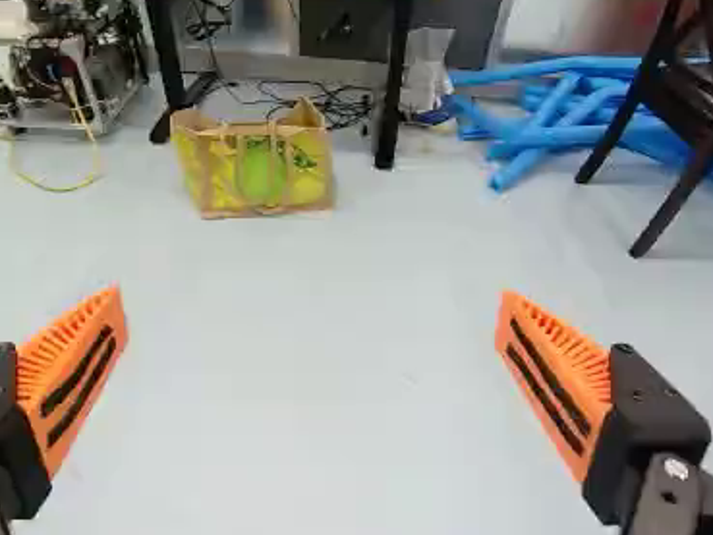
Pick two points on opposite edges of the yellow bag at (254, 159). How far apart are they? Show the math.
Physical size ≈ 47.5 cm
Edge pixels: (180, 166), (329, 153)
Size in the image = sqrt((329 - 180)^2 + (166 - 153)^2) = 150 px
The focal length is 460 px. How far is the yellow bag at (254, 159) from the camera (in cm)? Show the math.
Distance = focal length * physical size / size in the image = 460 * 47.5 / 150 = 145.7 cm
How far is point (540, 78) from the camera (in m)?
1.982
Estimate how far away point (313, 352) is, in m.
1.133
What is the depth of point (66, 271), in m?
1.330
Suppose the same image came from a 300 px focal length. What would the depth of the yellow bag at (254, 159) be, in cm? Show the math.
Distance = focal length * physical size / size in the image = 300 * 47.5 / 150 = 95.0 cm
